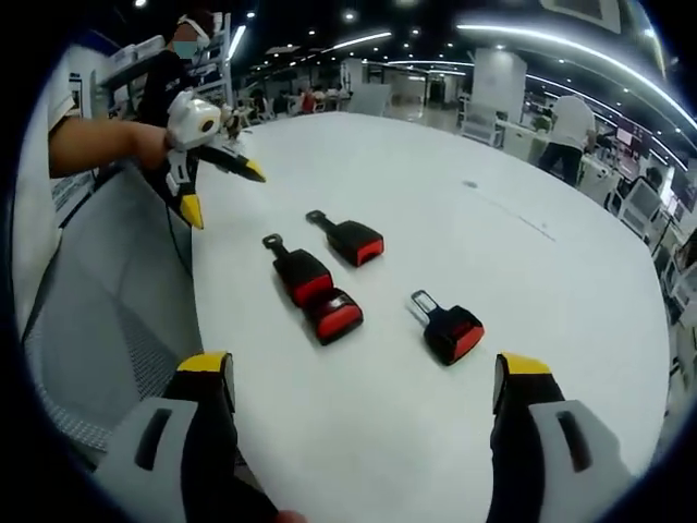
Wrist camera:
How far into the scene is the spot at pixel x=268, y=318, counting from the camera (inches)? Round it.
10

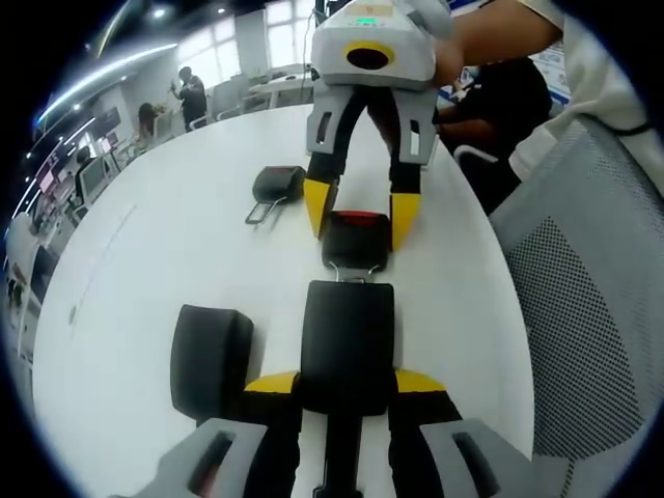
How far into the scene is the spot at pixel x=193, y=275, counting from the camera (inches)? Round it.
7

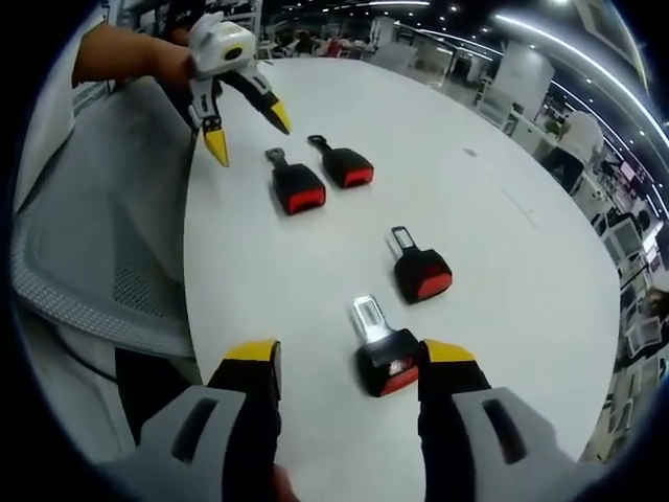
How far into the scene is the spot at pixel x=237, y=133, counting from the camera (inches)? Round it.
15

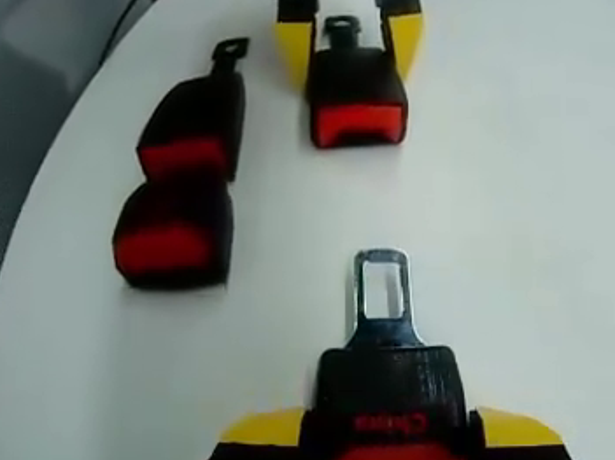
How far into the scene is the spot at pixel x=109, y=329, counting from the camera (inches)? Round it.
6

